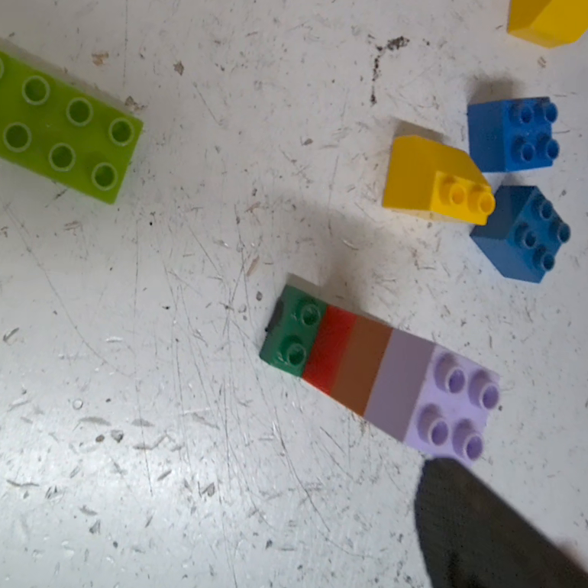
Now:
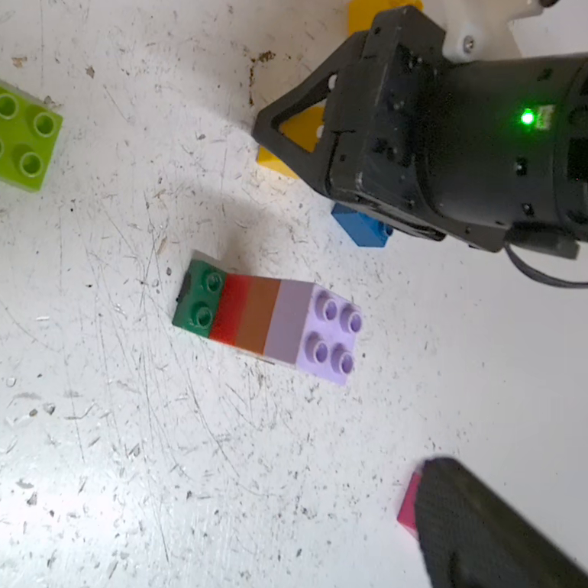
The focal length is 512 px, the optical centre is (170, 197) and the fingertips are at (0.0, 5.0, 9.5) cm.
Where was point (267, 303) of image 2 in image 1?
[374, 352]
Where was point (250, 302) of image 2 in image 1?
[353, 345]
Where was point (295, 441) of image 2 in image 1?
[401, 500]
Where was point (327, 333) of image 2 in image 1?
[449, 407]
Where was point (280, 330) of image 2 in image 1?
[388, 390]
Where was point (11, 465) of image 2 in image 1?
[75, 490]
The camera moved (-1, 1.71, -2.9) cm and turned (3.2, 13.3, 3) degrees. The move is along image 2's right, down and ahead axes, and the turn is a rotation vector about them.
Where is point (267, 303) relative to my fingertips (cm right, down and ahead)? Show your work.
Match in image 1: (374, 352)
Lens distortion: small
With the camera's turn undone = (374, 352) rotated by (-3.2, -13.3, -3) degrees = (256, 365)
Parallax in y = 365 - 303 = 62 px
Pixels from centre = 365 - 197 = 168 px
Depth = (focal length * move down - pixels from centre * move ahead) / parallax = (512 * 1.71 - 168 * (-2.9)) / 62 = (875.52 - (-487.2)) / 62 = 1362.72 / 62 = 22.0 cm
Right of the camera: about 4.1 cm
Down from the camera: about 4.3 cm
From the fingertips = (right, down, depth) - fingertips = (4.1, 4.3, 22.0) - (0.0, 5.0, 9.5) = (4.1, -0.7, 12.5) cm
Is that point where the fingertips would close? no
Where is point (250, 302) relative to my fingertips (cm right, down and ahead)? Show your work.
Match in image 1: (353, 345)
Lens distortion: small
With the camera's turn undone = (353, 345) rotated by (-3.2, -13.3, -3) degrees = (237, 361)
Parallax in y = 361 - 302 = 59 px
Pixels from centre = 361 - 197 = 164 px
Depth = (focal length * move down - pixels from centre * move ahead) / parallax = (512 * 1.71 - 164 * (-2.9)) / 59 = (875.52 - (-475.6)) / 59 = 1351.12 / 59 = 22.9 cm
Right of the camera: about 3.5 cm
Down from the camera: about 4.4 cm
From the fingertips = (right, down, depth) - fingertips = (3.5, 4.4, 22.9) - (0.0, 5.0, 9.5) = (3.5, -0.6, 13.4) cm
Is that point where the fingertips would close? no
